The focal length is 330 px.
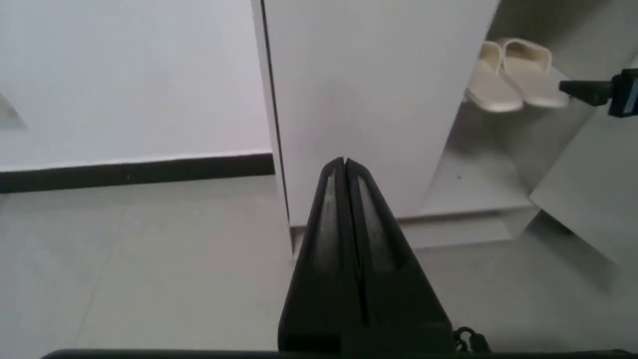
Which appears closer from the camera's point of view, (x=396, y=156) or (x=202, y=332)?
(x=396, y=156)

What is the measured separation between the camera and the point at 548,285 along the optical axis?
0.49 metres

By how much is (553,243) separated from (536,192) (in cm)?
15.1

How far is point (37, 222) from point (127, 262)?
0.19 m

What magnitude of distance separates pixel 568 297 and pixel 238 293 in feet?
1.60

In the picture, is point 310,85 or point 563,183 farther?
point 563,183

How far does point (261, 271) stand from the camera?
0.49 meters

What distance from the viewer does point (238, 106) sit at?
1.614 ft

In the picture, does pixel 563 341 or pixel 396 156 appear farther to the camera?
pixel 563 341

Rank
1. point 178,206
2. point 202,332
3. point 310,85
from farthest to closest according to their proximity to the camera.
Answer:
point 178,206, point 202,332, point 310,85

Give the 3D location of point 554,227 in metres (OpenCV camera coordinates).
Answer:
(0.404, 0.077, 0.547)

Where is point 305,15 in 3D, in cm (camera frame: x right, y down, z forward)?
(-0.9, -12.0, 23.2)

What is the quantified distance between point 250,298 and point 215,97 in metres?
0.30

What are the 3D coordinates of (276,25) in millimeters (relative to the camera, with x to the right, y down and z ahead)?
(-30, -114, 234)

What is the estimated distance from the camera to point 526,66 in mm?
387

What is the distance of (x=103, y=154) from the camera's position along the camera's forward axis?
0.53 meters

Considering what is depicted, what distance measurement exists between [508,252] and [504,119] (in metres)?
0.21

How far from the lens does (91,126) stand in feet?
1.62

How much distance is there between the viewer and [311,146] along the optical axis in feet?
1.06

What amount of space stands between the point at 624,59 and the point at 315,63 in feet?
1.01

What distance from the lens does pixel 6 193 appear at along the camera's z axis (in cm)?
56.5

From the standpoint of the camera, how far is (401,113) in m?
0.31

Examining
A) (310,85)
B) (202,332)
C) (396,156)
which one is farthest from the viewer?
(202,332)
